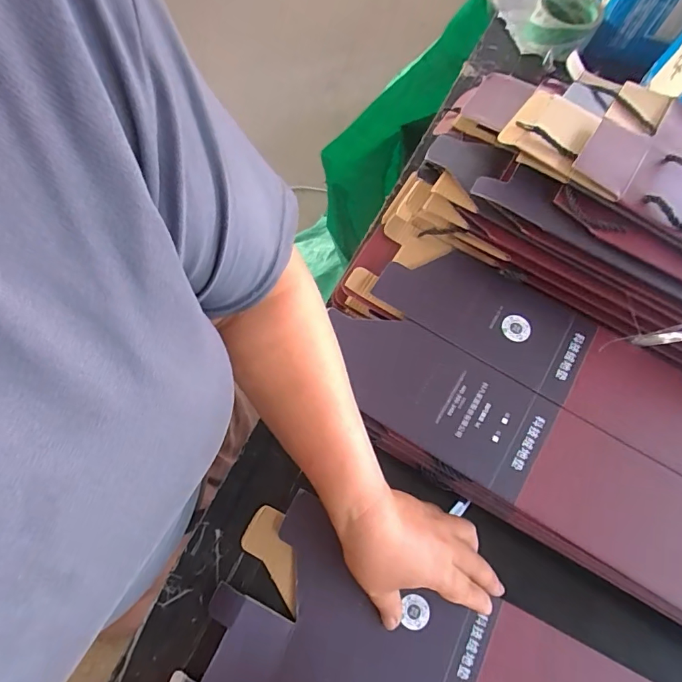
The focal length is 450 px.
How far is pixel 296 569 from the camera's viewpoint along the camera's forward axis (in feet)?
1.260

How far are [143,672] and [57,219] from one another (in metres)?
0.376

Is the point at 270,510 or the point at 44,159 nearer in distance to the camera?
the point at 44,159

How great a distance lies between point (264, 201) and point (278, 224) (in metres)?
0.021

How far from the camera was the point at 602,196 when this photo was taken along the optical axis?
398 mm

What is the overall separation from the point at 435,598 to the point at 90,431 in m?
0.334

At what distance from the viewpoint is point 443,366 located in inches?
16.22

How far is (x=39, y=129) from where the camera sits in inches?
5.45

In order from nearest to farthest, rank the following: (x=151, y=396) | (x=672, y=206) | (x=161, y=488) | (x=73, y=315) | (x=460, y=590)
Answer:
(x=73, y=315) → (x=151, y=396) → (x=161, y=488) → (x=460, y=590) → (x=672, y=206)

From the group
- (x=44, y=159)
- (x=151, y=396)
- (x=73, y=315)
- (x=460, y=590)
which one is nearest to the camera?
(x=44, y=159)

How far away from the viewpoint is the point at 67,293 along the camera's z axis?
0.159m

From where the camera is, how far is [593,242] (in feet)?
1.343

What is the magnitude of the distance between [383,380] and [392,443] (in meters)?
0.058

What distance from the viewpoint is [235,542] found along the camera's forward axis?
0.394m

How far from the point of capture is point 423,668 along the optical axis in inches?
14.36

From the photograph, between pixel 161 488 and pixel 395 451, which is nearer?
pixel 161 488

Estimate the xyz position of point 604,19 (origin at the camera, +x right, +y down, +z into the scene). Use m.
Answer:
(0.339, -0.415, 0.612)

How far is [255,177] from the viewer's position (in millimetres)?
285

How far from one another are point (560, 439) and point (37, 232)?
0.402m

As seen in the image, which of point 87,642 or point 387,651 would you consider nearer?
point 87,642

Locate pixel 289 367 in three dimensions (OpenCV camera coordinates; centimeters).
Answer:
(-3.8, 2.0, 32.6)

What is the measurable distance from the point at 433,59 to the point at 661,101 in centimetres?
42.7

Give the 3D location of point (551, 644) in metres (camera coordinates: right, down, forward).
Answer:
(0.179, 0.260, 0.380)
